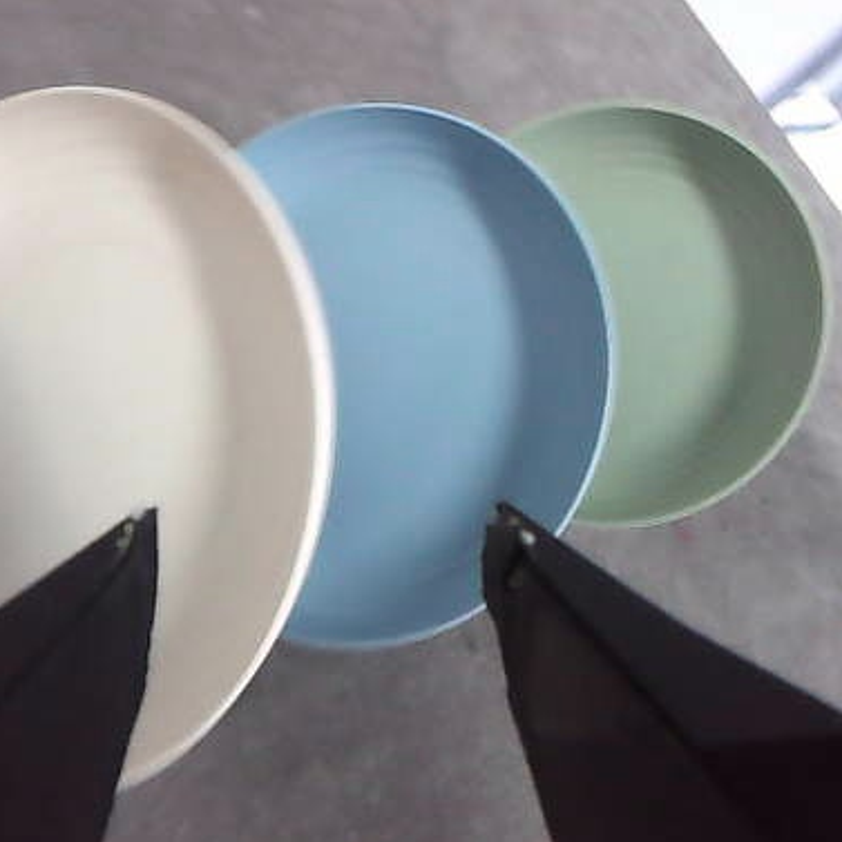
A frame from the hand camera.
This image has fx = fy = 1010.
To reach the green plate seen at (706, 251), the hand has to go right.
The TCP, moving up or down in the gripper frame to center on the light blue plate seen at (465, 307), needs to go 2.0 in down.
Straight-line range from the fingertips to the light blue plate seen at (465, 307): 10.2 in.
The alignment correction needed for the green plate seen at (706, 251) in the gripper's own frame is 7.0 in right and 2.2 in down.
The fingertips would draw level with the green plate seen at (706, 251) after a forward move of 13.4 in.
